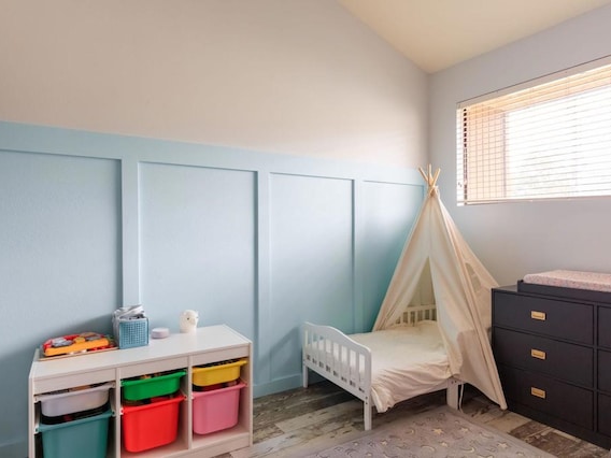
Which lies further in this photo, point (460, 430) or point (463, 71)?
point (463, 71)

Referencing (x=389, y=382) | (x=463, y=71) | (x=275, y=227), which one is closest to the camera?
(x=389, y=382)

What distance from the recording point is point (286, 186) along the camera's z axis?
2.89 m

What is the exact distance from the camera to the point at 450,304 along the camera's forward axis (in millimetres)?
2774

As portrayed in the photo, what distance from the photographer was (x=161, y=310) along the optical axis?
7.91ft

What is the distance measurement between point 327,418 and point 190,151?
195 cm

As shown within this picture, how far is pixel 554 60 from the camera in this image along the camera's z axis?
2.83 meters

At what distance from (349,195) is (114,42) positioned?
1.96m

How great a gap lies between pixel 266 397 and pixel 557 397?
187 centimetres

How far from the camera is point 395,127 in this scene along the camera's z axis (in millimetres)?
3501

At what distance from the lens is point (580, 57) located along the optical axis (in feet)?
8.87

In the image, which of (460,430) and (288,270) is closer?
(460,430)

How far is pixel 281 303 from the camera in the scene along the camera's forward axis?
2.88 m

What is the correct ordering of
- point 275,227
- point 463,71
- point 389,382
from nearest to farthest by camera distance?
point 389,382
point 275,227
point 463,71

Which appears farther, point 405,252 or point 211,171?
point 405,252

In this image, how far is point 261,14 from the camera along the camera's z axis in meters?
2.76

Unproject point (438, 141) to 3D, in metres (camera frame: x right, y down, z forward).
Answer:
(1.24, -0.82, 3.66)

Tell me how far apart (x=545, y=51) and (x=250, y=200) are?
242 centimetres

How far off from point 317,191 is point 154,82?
4.54 ft

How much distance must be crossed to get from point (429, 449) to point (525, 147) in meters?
2.31

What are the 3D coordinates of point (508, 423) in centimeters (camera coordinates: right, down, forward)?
(128, 123, 249)

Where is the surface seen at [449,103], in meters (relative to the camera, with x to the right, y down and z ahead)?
(1.30, -1.14, 3.56)

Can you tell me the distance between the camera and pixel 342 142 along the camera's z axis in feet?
10.4
